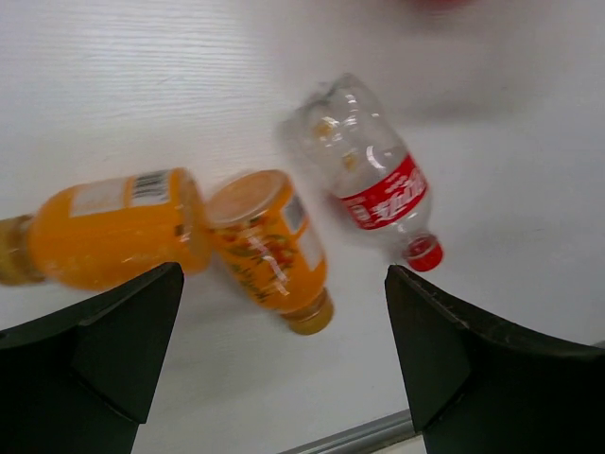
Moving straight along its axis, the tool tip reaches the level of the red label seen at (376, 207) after 88 mm.
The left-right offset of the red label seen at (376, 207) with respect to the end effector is 59 mm right.
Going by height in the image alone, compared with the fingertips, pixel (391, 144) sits higher.
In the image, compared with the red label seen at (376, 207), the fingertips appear lower.
